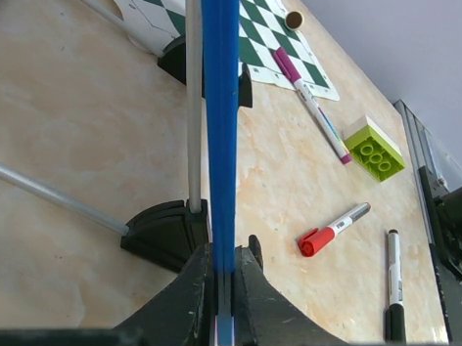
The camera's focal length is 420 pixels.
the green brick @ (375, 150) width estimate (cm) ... 4.0
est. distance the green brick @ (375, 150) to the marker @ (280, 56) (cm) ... 14.3
